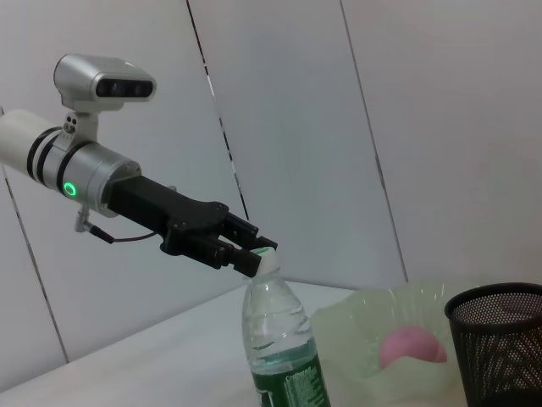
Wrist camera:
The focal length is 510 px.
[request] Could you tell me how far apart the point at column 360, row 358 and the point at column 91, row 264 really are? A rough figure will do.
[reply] 21 in
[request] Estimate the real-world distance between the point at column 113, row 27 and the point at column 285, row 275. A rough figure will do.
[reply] 22 in
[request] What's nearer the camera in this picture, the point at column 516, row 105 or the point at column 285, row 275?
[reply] The point at column 516, row 105
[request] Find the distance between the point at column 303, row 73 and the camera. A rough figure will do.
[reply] 31 in
